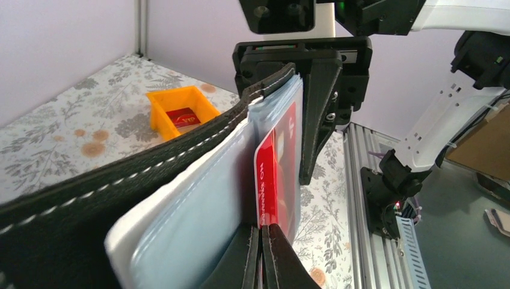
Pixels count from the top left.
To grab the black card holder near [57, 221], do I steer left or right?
Left!
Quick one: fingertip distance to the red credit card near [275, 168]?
It measures 2.6cm.
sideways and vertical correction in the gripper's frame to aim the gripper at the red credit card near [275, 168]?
The gripper should go 0.5cm to the right and 2.2cm up.
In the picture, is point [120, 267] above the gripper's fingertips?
No.
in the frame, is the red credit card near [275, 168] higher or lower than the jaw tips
In the frame, the red credit card near [275, 168] appears higher than the jaw tips.
